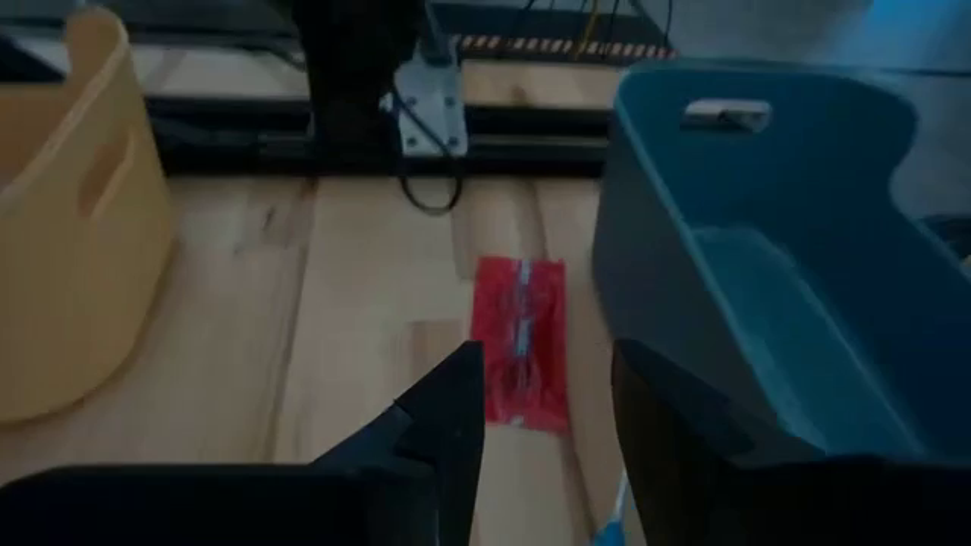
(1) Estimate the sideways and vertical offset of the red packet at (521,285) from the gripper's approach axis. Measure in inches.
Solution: right by 0.3 in, down by 2.4 in
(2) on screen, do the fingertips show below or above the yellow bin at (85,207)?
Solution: below
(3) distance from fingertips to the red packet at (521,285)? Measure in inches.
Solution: 8.0 in
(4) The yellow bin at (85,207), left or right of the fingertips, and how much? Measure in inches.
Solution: left by 7.0 in
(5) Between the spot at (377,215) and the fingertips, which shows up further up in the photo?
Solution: the spot at (377,215)
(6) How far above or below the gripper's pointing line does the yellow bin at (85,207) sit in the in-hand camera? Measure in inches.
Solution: up by 0.5 in
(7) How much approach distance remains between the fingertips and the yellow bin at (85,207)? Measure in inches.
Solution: 4.0 in
